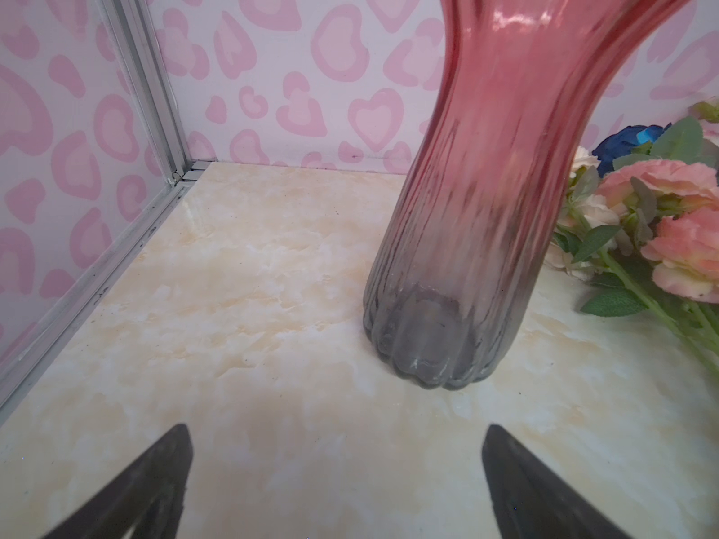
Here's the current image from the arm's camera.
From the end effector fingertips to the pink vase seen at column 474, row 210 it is 101 mm.
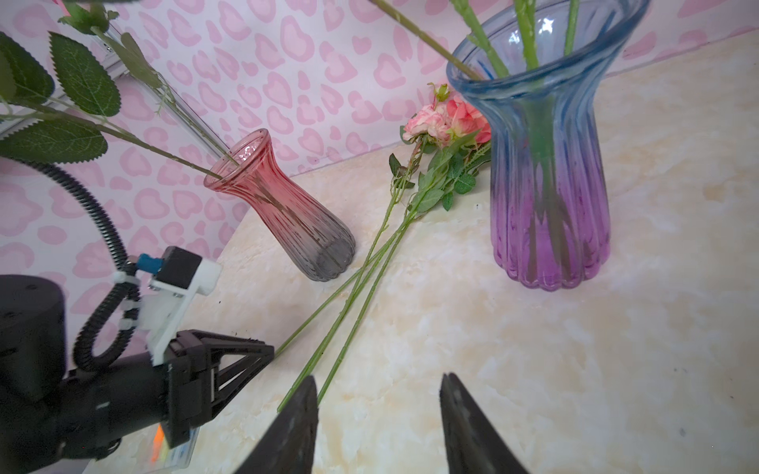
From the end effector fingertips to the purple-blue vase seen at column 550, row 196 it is 190 mm.
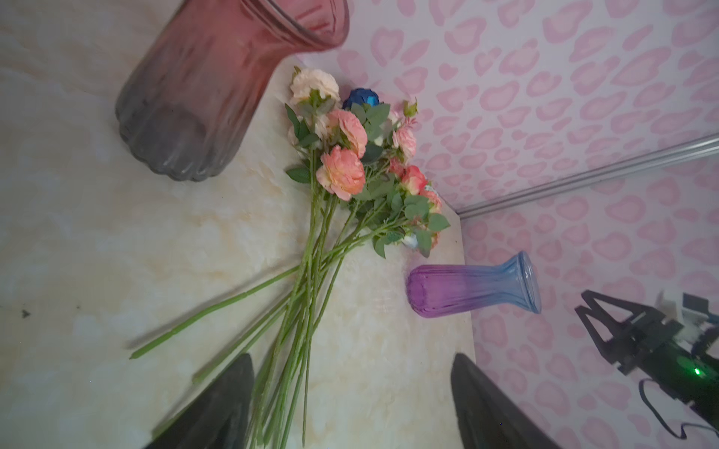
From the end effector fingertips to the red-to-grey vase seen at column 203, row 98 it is 191 mm.
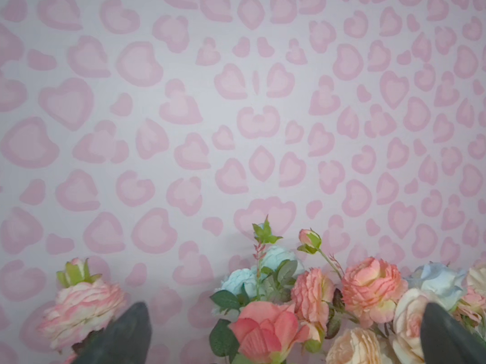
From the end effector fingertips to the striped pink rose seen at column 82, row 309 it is 298 mm.
